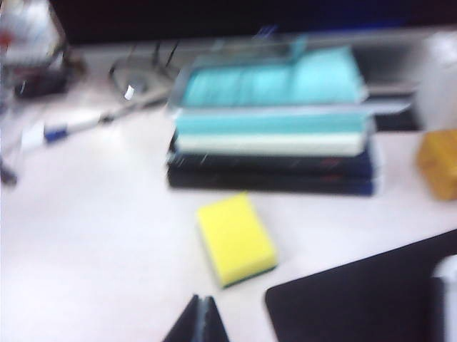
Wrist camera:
For the next grasp on the orange-yellow box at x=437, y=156, shift left or shift right?
Right
Sideways adjustment for the sponge in meters?
Right 0.014 m
How far is it, along the gripper's heading, from the fingertips to the orange-yellow box in meters?
0.305 m
Tell me how far into the scene the sponge sits, measured from the camera. Measure in meters.
0.366 m
